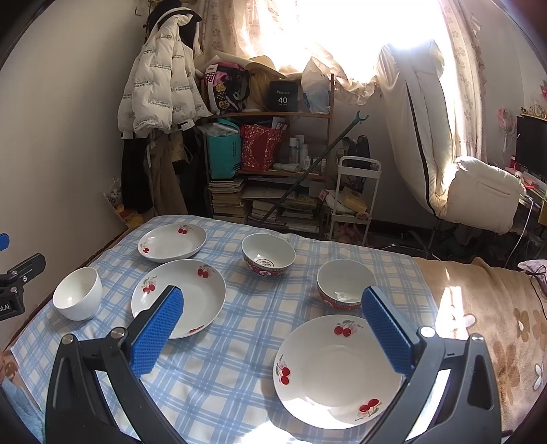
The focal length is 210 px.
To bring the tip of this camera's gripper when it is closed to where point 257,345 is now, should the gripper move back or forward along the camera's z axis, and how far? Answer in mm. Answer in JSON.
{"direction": "forward", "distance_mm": 161}

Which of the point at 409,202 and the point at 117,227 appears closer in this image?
the point at 117,227

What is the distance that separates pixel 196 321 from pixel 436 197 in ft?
2.788

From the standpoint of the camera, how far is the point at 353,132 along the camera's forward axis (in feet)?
3.411

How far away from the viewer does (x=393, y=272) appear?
42.3 centimetres

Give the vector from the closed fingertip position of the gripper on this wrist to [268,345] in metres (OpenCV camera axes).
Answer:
(-0.008, 0.147, 0.161)

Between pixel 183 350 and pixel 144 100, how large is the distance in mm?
908

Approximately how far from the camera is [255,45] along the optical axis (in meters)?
0.921

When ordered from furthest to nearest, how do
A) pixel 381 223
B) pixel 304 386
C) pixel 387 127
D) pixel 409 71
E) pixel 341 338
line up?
pixel 381 223
pixel 387 127
pixel 409 71
pixel 341 338
pixel 304 386

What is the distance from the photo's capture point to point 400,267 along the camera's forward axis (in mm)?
441

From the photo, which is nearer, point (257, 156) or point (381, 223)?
point (257, 156)

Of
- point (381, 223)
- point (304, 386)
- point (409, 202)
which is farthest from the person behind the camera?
point (381, 223)

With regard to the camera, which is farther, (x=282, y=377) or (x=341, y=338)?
(x=341, y=338)

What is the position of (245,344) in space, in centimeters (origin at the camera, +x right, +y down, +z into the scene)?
(-4.2, 18.4, 29.1)

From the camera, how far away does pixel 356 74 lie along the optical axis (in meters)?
0.873

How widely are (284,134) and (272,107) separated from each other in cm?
18.2

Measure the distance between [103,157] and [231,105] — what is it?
33.02 inches

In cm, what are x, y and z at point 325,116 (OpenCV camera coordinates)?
(25.3, -52.7, 89.4)

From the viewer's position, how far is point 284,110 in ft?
3.081

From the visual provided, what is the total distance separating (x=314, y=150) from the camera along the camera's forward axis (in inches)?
46.58

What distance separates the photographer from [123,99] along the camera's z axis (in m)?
0.692

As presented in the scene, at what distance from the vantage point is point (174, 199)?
115.1cm

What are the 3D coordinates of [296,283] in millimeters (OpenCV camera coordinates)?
(46, 113, 405)

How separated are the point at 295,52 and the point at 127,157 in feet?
3.690

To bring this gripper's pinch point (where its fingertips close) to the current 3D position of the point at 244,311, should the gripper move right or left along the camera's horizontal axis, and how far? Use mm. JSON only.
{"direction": "left", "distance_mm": 50}

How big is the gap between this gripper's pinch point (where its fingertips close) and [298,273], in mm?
318

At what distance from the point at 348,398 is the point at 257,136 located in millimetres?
1085
